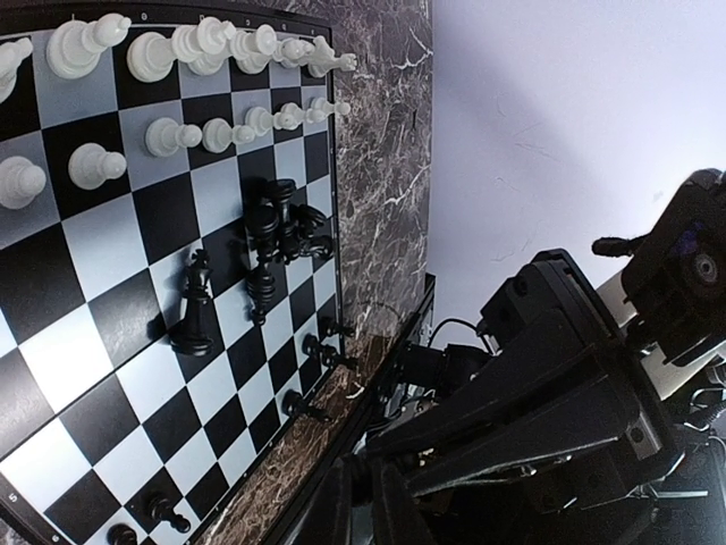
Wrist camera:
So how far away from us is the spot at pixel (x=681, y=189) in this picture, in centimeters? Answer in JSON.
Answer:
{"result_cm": 6.8}
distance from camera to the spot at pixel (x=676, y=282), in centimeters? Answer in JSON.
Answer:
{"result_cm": 7.6}
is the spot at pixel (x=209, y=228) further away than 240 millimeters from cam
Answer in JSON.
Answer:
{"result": false}
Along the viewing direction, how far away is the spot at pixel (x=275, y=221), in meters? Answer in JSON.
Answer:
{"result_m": 0.193}
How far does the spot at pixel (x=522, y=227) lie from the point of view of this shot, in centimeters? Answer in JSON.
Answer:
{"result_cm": 63.8}
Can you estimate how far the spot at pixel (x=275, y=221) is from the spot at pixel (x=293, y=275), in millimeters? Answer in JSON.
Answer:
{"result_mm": 63}
